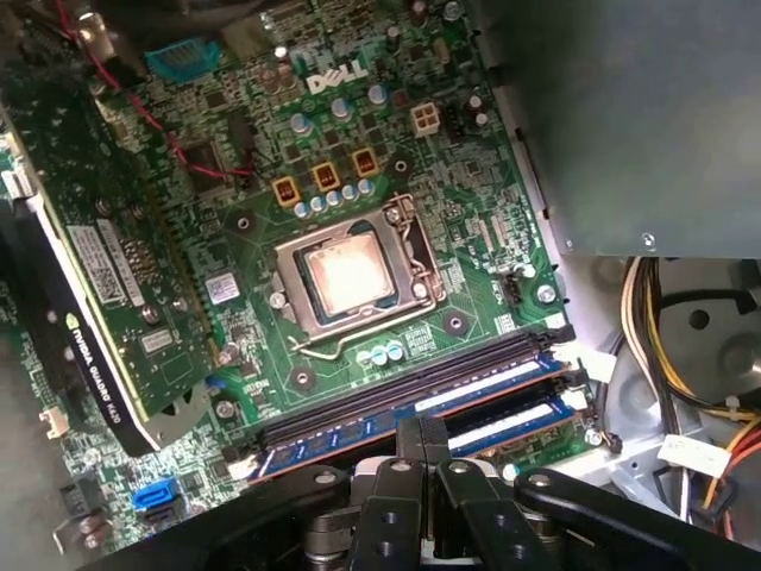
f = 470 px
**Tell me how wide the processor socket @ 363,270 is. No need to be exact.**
47 millimetres.

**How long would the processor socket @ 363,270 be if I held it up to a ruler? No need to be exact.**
74 millimetres.

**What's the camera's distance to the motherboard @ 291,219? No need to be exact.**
211 millimetres.

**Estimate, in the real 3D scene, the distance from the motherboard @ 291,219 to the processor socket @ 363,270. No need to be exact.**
40 millimetres.

